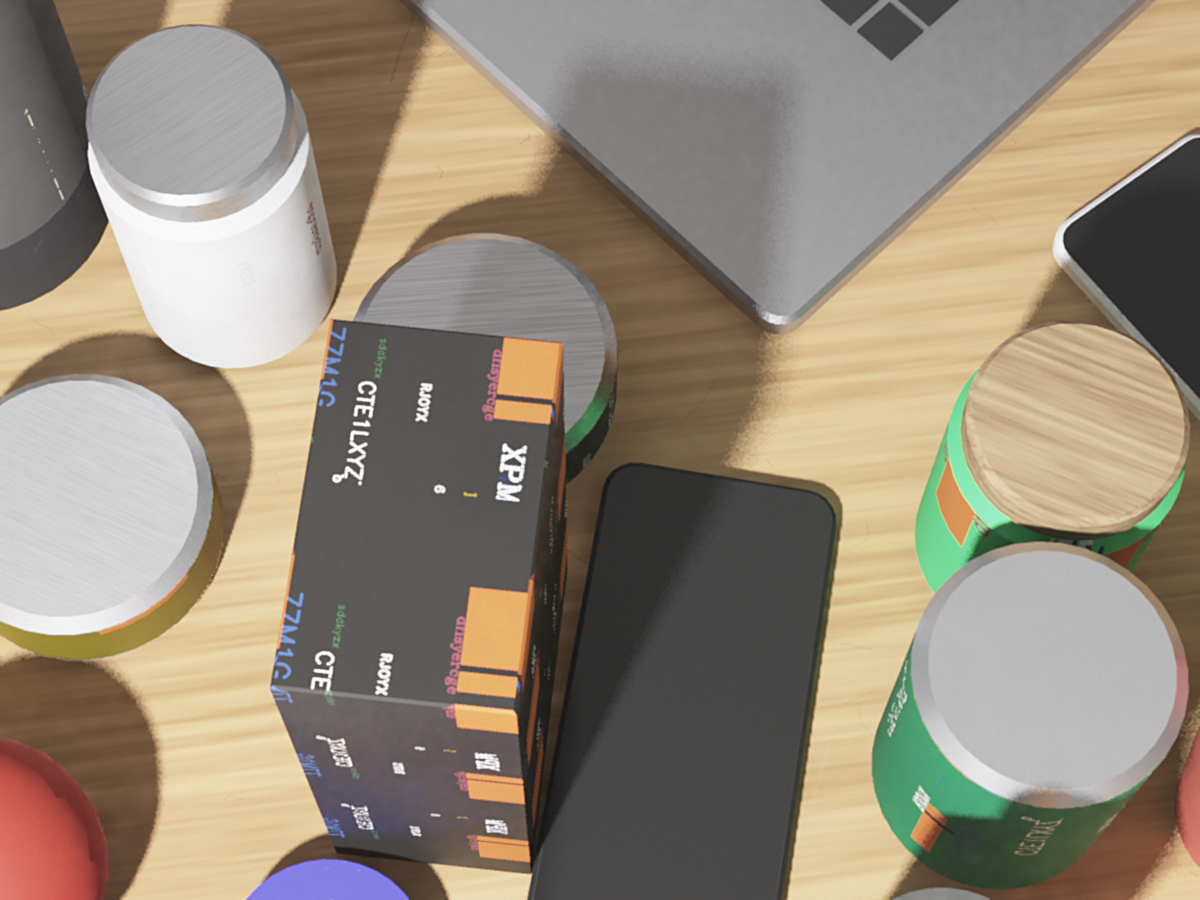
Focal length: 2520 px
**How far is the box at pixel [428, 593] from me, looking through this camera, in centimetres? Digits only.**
60.6

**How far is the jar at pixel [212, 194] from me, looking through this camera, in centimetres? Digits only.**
71.4

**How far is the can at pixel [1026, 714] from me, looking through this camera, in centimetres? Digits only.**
66.4

